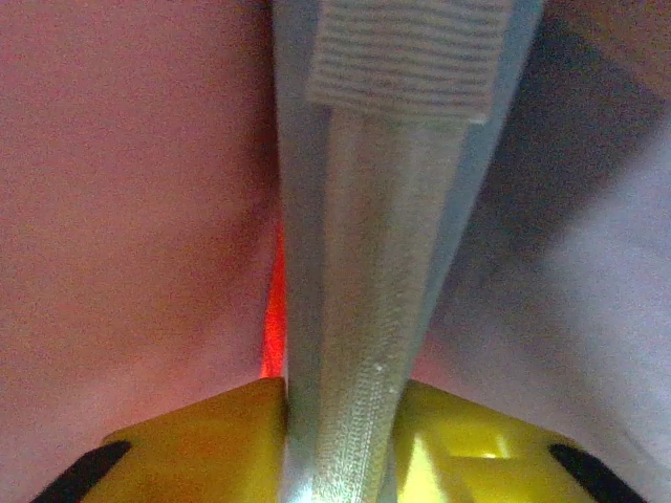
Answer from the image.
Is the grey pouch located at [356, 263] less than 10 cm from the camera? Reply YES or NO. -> YES
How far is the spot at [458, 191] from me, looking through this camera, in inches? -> Approximately 2.5 in.
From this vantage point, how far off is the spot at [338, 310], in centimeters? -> Somewhere near 6.9 cm.
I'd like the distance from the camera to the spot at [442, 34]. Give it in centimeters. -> The spot at [442, 34] sits about 5.3 cm away.
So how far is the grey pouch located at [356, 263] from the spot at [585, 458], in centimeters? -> Roughly 4.4 cm in a straight line.
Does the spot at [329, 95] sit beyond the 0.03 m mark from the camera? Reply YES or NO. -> YES
